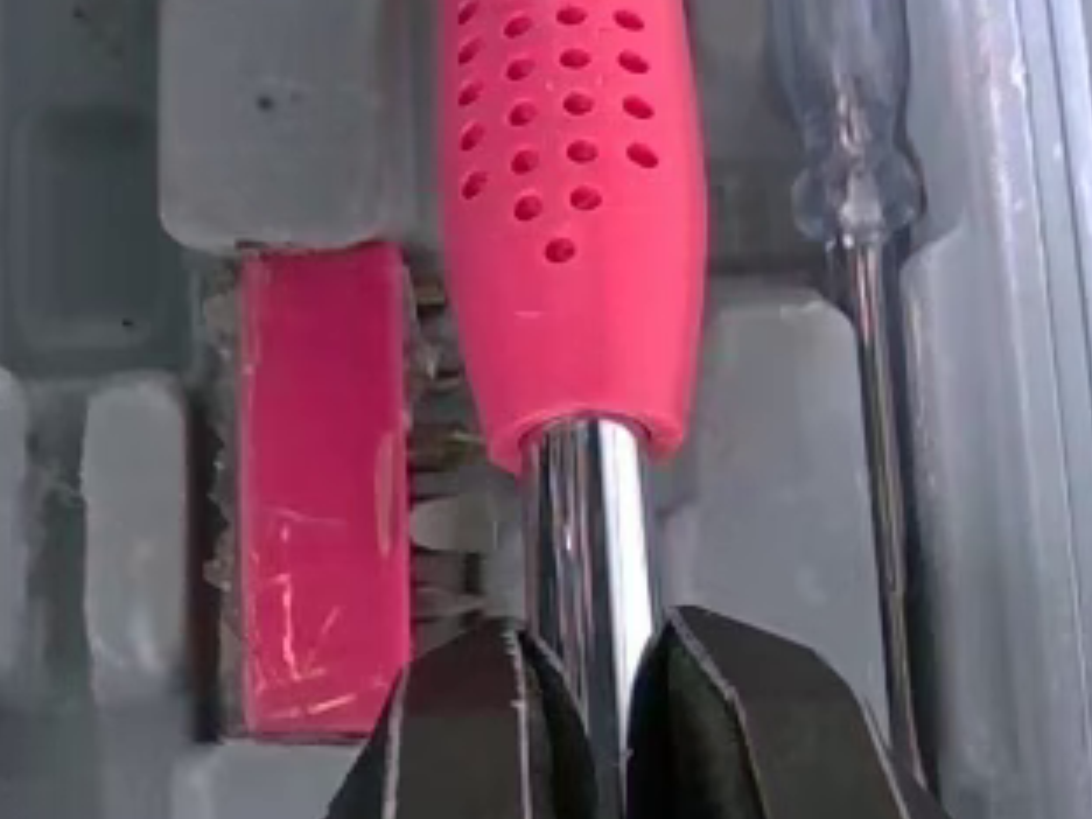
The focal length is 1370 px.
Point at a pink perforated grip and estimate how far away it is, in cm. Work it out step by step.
Position in the image: (572, 106)
Opposite edges: (441, 103), (693, 101)
Size in the image = √((693 - 441)² + (103 - 101)²) = 252 px
Real size ≈ 2.1 cm
Depth = focal length · real size / size in the image = 1370 · 2.1 / 252 = 11.4 cm
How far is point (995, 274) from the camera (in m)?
0.134
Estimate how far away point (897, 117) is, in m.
0.138
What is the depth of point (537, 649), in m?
0.093
